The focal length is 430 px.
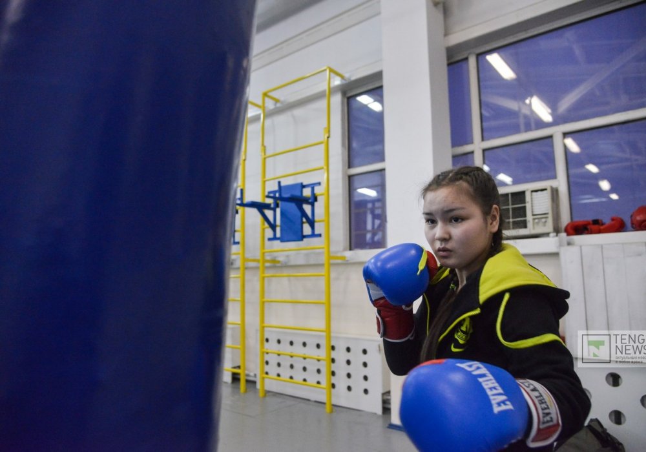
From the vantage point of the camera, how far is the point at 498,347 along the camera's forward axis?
0.83 m

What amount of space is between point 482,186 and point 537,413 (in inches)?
21.2

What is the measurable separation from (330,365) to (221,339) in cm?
256

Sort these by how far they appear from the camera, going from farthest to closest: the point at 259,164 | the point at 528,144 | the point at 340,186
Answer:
1. the point at 259,164
2. the point at 340,186
3. the point at 528,144

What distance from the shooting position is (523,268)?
0.83 meters

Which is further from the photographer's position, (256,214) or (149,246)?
(256,214)

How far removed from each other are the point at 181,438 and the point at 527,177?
2.77m

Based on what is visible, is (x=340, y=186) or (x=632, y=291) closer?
(x=632, y=291)

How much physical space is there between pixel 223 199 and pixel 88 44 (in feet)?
0.77

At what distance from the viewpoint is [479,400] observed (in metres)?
0.57

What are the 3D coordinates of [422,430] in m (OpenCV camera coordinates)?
(0.13, 0.28, 0.58)

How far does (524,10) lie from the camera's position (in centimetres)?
276

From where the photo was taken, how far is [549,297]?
803mm

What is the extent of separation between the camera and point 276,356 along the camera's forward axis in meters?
3.52

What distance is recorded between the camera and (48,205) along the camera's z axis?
0.47 metres

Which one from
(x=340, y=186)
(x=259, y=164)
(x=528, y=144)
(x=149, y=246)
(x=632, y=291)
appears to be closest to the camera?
(x=149, y=246)

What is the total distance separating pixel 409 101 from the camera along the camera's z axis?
2855 millimetres

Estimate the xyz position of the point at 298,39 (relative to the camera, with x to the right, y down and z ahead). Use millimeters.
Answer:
(-229, -1723, 3973)

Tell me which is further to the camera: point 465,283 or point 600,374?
point 600,374

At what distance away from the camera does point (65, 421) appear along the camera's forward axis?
0.45 metres

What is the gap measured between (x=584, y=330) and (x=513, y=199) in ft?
2.84

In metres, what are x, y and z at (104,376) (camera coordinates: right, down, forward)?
(-0.24, 0.16, 0.47)

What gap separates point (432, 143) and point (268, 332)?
6.63ft
